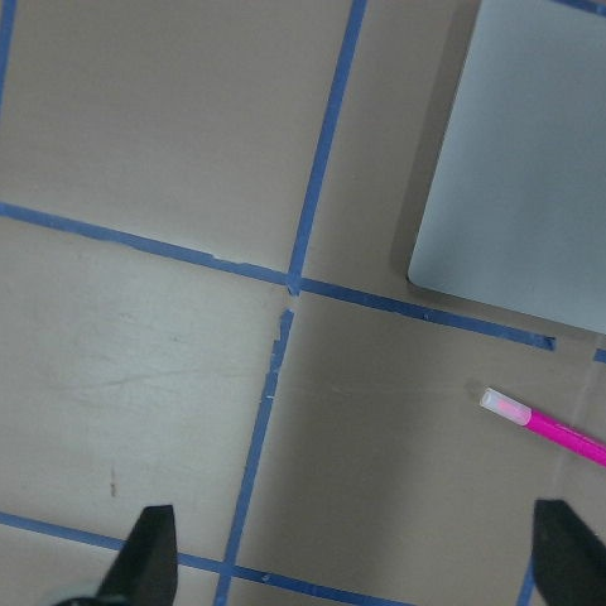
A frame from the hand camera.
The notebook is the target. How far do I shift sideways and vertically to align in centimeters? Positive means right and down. [17, -9]
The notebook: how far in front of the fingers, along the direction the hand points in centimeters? 28
